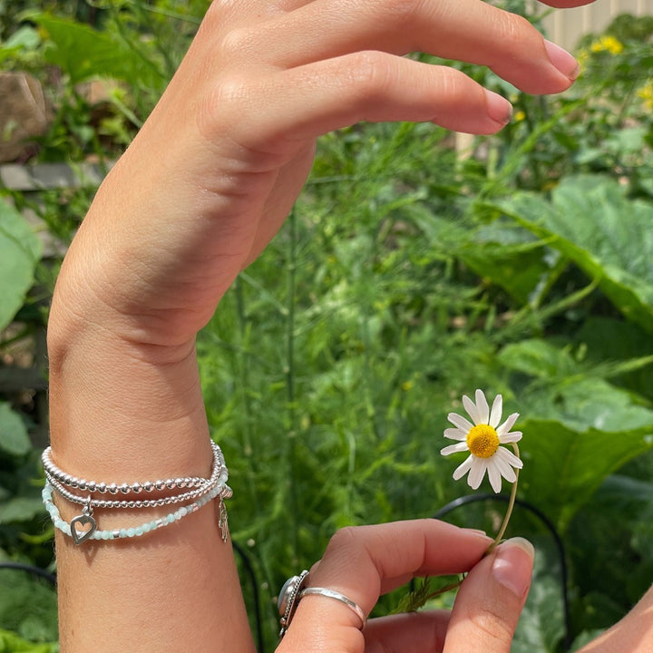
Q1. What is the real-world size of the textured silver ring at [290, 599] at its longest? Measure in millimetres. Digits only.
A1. 23

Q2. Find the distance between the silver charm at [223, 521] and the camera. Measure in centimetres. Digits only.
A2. 39.5

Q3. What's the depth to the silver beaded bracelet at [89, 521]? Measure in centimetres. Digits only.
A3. 36.7

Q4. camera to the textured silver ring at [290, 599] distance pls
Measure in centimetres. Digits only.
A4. 37.4

